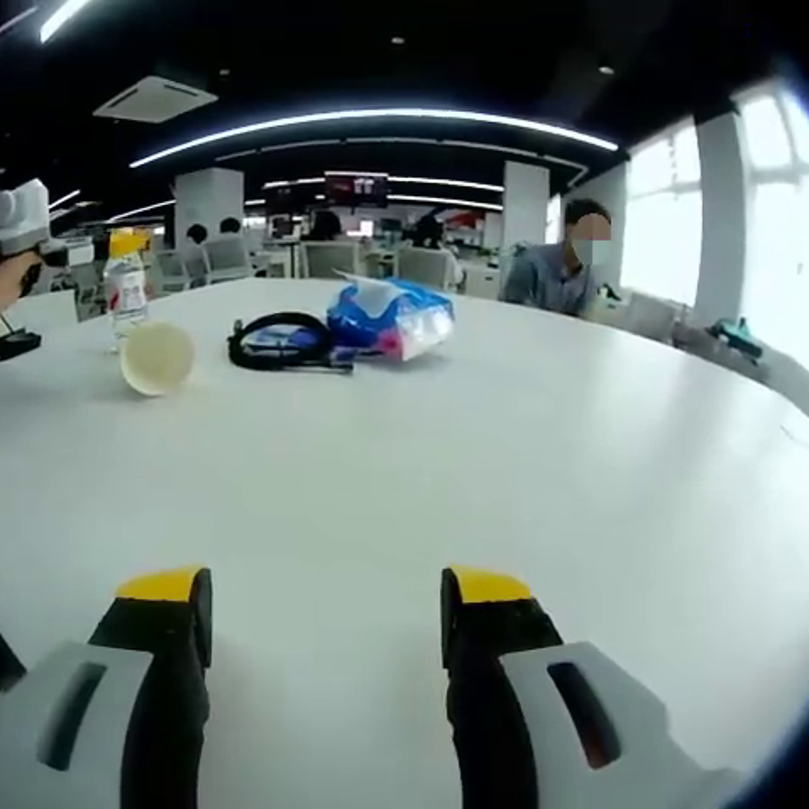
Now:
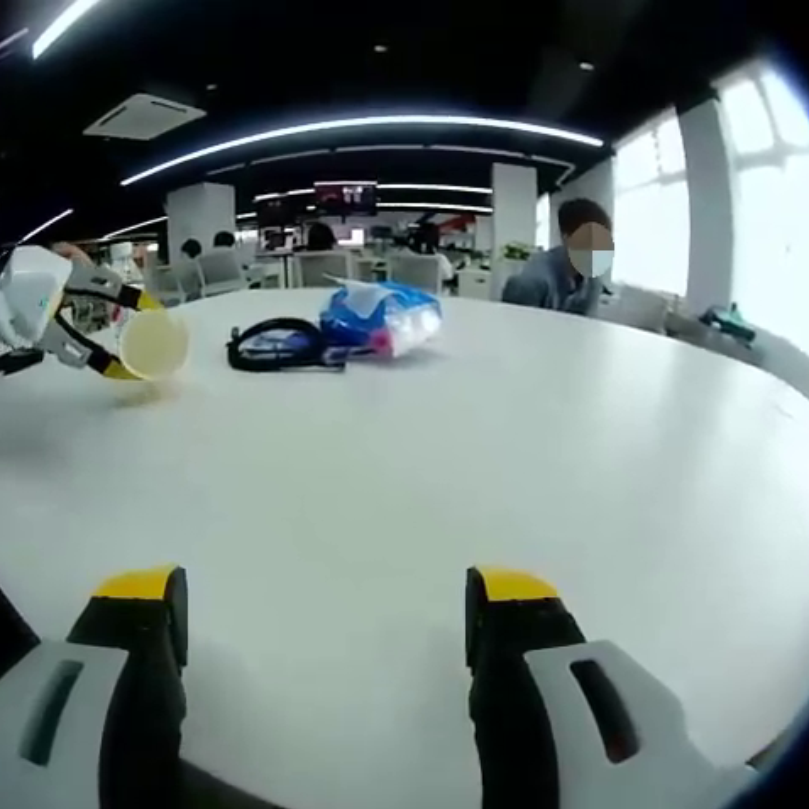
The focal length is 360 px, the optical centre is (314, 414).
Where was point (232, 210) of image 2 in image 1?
[241, 196]
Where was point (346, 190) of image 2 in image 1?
[356, 181]
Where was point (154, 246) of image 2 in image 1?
[161, 229]
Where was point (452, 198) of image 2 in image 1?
[463, 194]
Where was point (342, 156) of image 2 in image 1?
[353, 147]
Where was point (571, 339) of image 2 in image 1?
[579, 345]
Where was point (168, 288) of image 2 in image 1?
[173, 273]
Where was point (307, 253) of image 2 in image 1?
[314, 242]
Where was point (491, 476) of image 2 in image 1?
[499, 494]
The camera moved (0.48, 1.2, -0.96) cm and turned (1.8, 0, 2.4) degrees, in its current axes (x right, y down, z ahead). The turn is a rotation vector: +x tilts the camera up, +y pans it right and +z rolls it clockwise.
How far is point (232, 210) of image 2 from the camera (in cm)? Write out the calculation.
Match in image 1: (241, 196)
Lens distortion: too large to triangulate
Depth by eye ≈ 470.8 cm
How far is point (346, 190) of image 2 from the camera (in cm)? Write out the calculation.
Match in image 1: (356, 181)
Lens distortion: too large to triangulate
Depth by eye ≈ 373.2 cm
